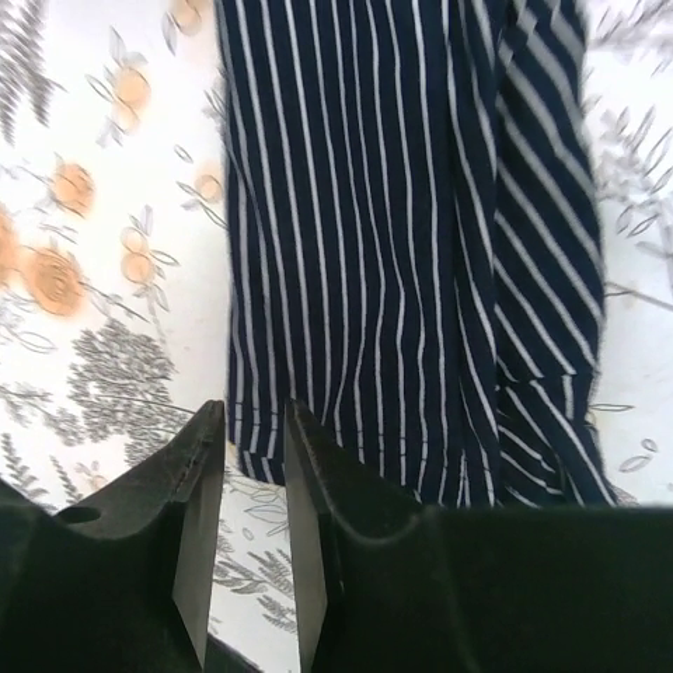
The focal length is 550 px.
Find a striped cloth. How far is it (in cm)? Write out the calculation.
Location: (412, 216)
Opposite edges: (231, 256), (598, 247)
Apparent size = √((598 − 231)² + (256 − 247)²) = 367 px
True size ≈ 10.0 cm
Distance from the camera = focal length × true size ÷ apparent size = 550 × 10.0 ÷ 367 = 15.0 cm
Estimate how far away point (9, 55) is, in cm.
19.8
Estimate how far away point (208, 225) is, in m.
0.18
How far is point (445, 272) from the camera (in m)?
0.14
